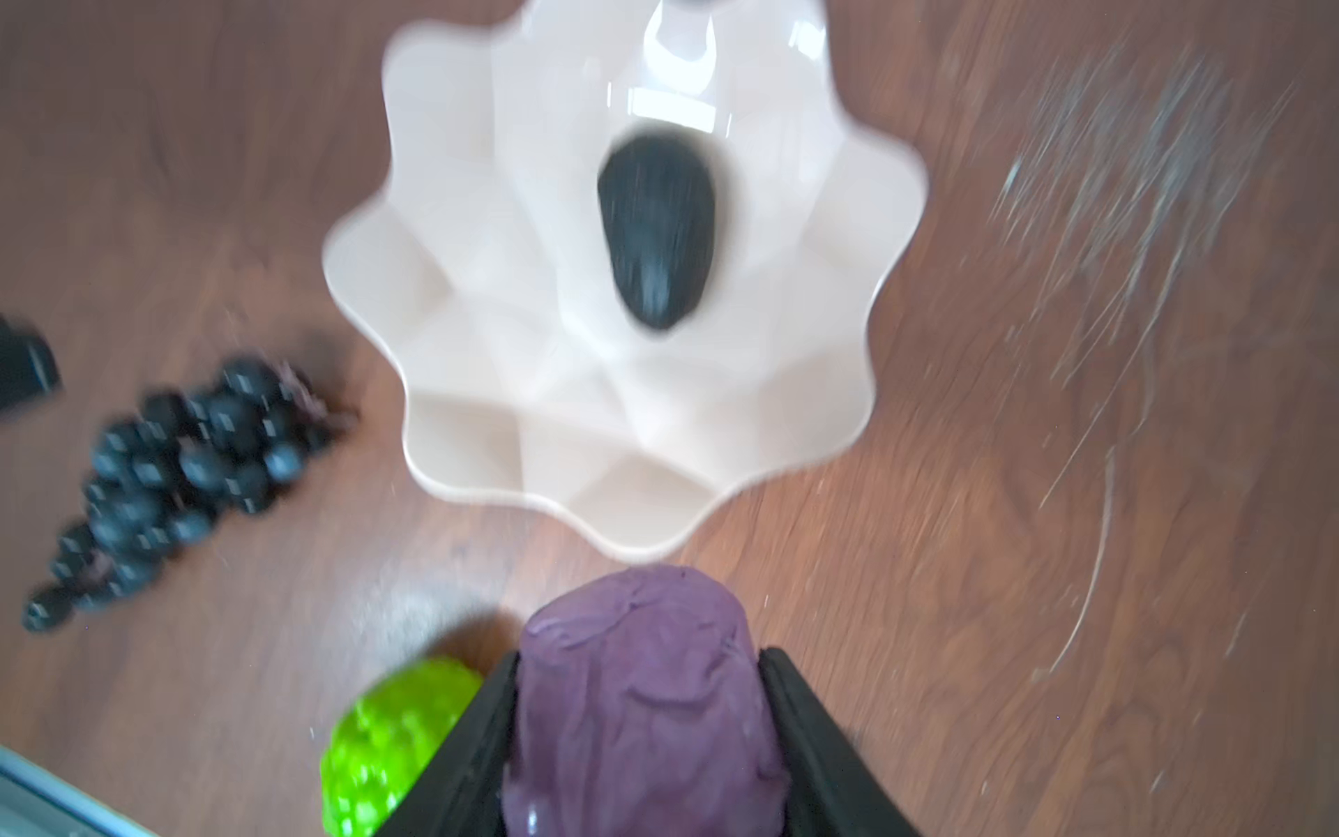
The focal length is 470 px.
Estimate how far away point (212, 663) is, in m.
0.27
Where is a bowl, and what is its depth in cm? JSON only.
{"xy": [593, 420], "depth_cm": 24.3}
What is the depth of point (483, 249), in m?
0.26
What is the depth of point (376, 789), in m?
0.19
